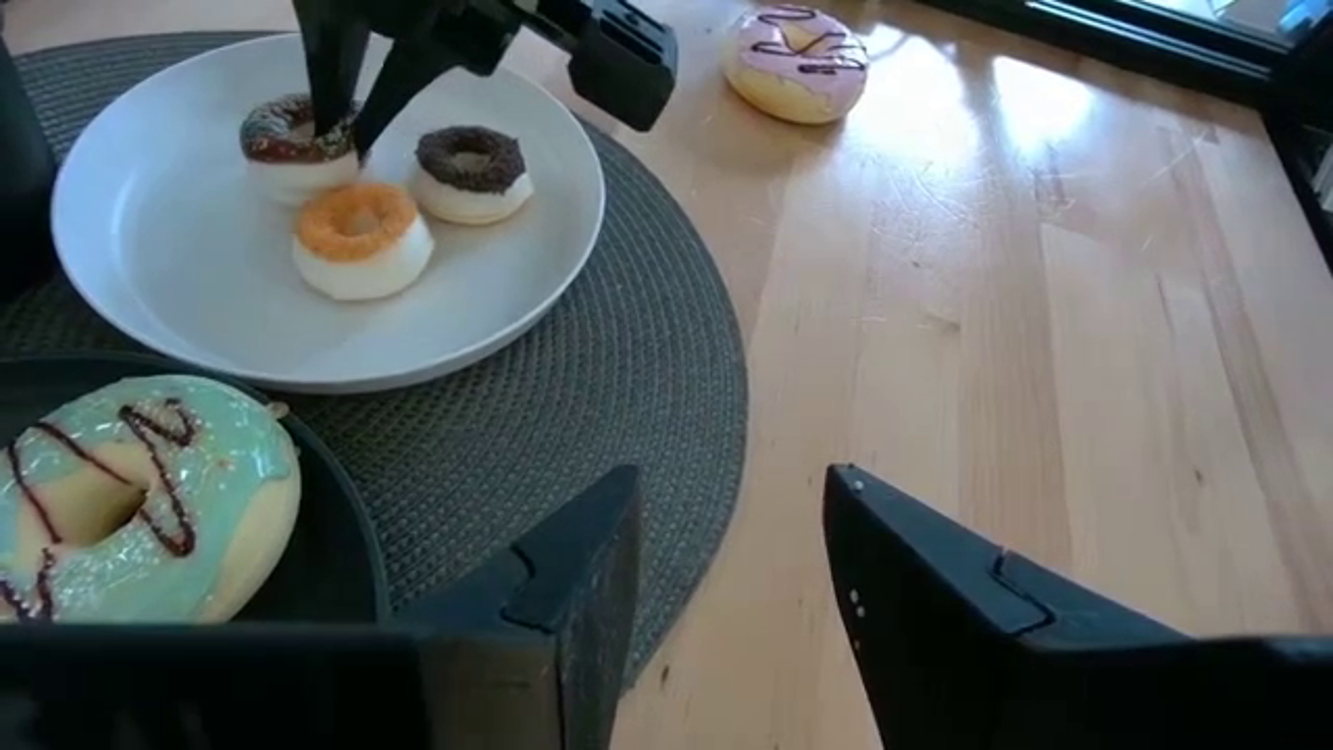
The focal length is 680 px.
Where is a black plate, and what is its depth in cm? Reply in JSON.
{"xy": [325, 586], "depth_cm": 18.6}
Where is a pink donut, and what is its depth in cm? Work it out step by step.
Position in the image: (798, 61)
Opposite edges: (729, 47), (864, 80)
Apparent size = √((864 - 729)² + (80 - 47)²) = 139 px
Physical size ≈ 7.8 cm
Distance from the camera = focal length × physical size / apparent size = 680 × 7.8 / 139 = 38.2 cm
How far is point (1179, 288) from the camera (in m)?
0.369
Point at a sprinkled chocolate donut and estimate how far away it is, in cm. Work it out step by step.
Position in the image: (469, 157)
Opposite edges: (417, 160), (523, 160)
Apparent size = 523 - 417 = 106 px
Physical size ≈ 4.3 cm
Distance from the camera = focal length × physical size / apparent size = 680 × 4.3 / 106 = 27.6 cm
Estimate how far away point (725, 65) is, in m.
0.385
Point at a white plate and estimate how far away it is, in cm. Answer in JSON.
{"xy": [173, 240], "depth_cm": 25.2}
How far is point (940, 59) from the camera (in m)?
0.471
